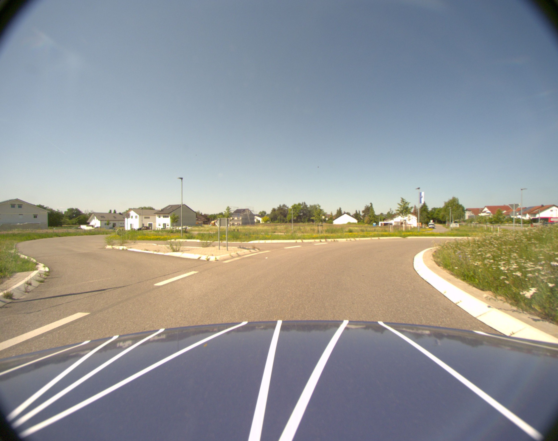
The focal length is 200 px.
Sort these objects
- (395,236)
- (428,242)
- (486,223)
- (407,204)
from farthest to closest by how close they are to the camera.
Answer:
(486,223) → (407,204) → (395,236) → (428,242)

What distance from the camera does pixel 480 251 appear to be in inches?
278

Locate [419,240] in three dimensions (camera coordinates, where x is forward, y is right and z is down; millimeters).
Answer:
(18802, 13413, 1737)

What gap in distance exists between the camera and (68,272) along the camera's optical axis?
23.2ft

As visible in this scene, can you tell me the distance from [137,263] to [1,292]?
12.9ft

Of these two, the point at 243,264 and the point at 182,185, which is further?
the point at 182,185

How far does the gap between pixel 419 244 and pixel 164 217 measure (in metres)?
71.6

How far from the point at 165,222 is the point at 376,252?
70872 mm

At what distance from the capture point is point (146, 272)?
6.96 m

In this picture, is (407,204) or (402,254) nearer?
(402,254)

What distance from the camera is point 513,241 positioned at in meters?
7.19

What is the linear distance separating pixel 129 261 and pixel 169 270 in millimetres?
3667

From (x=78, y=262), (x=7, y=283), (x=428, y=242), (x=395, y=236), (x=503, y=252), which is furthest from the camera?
(x=395, y=236)

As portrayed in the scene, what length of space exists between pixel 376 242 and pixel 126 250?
18638 millimetres

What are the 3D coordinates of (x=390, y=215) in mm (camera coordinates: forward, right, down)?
(33905, 19034, -1187)

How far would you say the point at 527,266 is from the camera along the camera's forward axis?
15.8 ft

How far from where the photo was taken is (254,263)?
830 centimetres

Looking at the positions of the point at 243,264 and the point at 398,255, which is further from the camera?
the point at 398,255

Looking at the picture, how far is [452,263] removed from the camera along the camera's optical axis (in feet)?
19.0

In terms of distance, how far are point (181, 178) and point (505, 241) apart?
2407cm

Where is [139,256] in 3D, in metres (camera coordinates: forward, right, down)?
(10.63, -7.65, 1.82)

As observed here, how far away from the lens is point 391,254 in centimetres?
1013

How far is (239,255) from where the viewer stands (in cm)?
951
